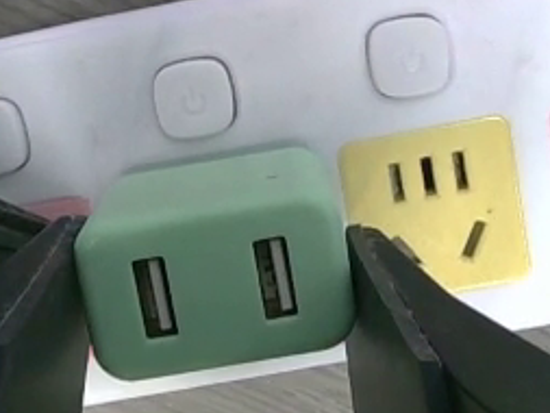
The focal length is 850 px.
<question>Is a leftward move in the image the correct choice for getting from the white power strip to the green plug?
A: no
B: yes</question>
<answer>A</answer>
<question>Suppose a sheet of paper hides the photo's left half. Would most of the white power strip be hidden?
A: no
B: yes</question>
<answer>B</answer>
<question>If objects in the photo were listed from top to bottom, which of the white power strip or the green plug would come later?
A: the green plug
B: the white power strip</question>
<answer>A</answer>
